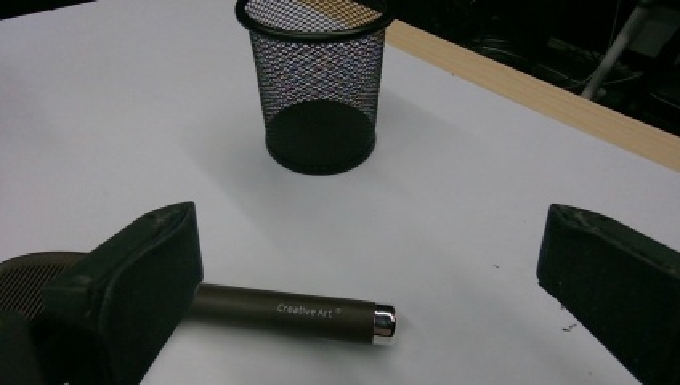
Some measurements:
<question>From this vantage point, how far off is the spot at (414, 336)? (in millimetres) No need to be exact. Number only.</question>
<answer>168</answer>
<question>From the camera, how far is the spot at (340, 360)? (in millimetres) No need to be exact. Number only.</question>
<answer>160</answer>
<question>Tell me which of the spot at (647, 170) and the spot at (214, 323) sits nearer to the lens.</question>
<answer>spot at (214, 323)</answer>
